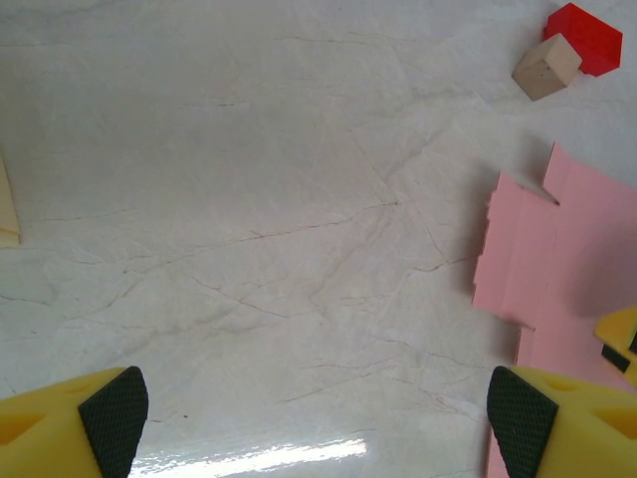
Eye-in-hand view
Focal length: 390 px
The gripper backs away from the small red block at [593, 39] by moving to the left.
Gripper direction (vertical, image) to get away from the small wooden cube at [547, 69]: down.
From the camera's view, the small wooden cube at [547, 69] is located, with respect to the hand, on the right.
